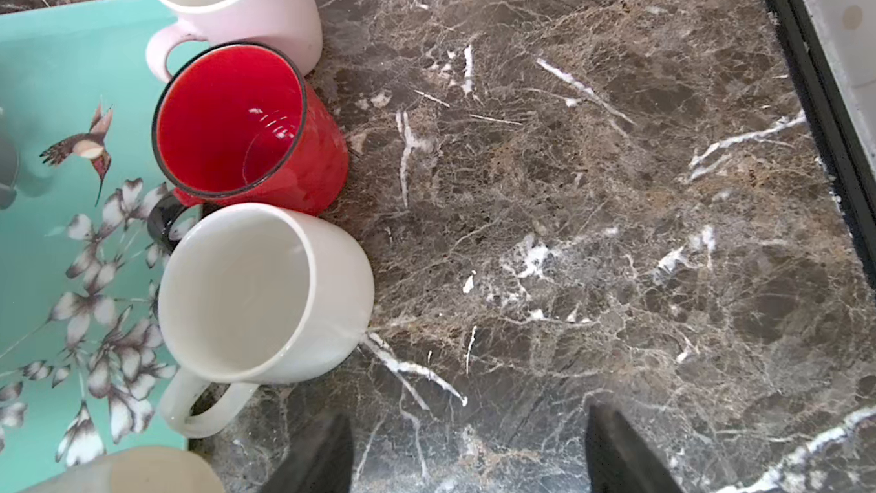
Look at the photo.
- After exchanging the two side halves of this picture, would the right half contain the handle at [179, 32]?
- yes
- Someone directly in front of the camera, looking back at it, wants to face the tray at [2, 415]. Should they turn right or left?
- right
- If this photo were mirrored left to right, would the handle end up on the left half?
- no
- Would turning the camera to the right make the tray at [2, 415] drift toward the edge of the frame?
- yes
